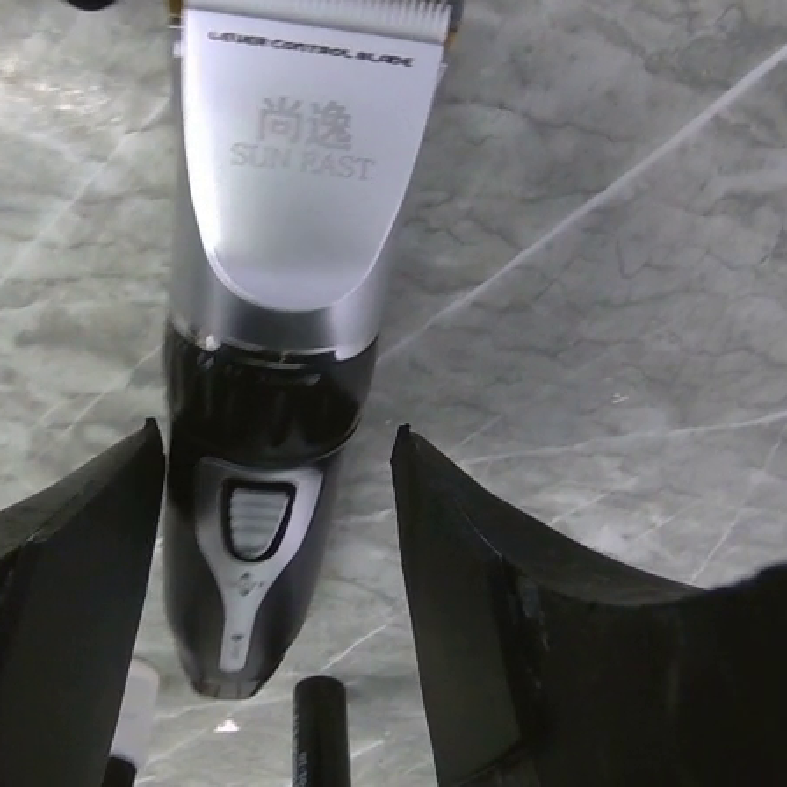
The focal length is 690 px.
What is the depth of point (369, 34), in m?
0.097
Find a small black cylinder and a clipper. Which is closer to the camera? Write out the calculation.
Small black cylinder: pixel (318, 694), depth ~ 22.9 cm
Clipper: pixel (308, 76), depth ~ 9.9 cm
Depths: 9.9 < 22.9
Answer: clipper
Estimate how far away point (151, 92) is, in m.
0.130
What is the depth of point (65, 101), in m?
0.131
